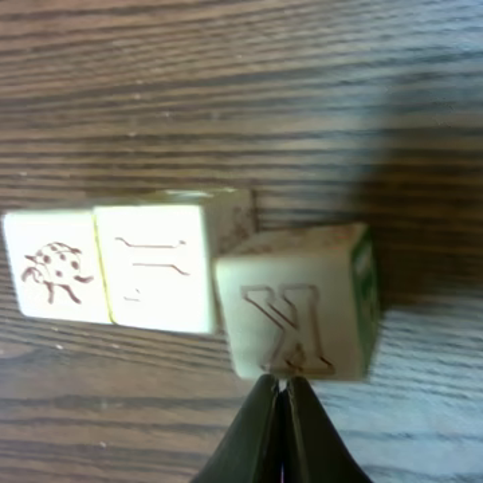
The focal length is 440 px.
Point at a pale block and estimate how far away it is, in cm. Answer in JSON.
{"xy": [50, 235], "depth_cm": 10.9}
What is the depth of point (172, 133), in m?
0.12
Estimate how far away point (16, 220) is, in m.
0.11
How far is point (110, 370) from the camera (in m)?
0.15
